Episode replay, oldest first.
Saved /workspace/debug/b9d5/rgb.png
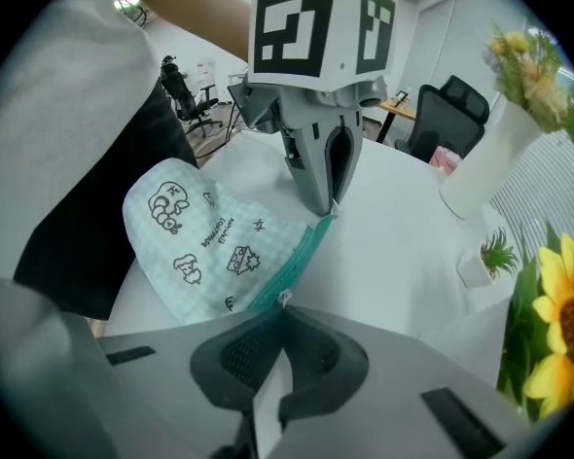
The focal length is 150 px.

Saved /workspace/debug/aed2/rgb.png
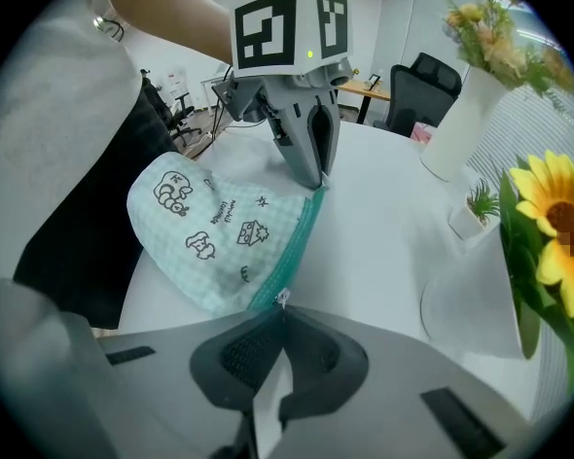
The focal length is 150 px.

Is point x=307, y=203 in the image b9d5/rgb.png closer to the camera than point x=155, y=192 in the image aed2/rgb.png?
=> No
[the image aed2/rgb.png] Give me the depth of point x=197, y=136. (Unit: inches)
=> 71.8in
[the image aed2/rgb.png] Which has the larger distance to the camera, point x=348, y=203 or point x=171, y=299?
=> Point x=348, y=203
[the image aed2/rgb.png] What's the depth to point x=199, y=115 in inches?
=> 93.9in
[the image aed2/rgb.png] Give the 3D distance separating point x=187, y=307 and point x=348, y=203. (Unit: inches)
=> 8.6in
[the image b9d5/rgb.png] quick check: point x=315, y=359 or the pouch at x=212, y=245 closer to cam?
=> Point x=315, y=359
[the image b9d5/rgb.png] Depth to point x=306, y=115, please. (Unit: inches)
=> 3.4in
